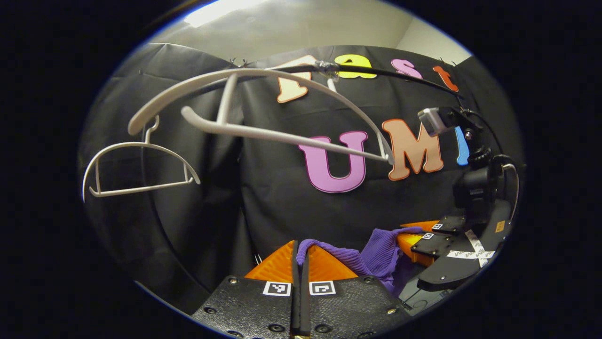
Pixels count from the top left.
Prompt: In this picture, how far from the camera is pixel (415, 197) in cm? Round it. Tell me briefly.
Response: 52 cm or so.

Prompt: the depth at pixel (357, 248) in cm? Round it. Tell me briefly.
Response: It's about 57 cm away.

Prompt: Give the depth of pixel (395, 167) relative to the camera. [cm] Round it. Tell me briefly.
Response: Roughly 53 cm from the viewpoint.

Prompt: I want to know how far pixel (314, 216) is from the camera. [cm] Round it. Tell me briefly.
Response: The depth is 61 cm.

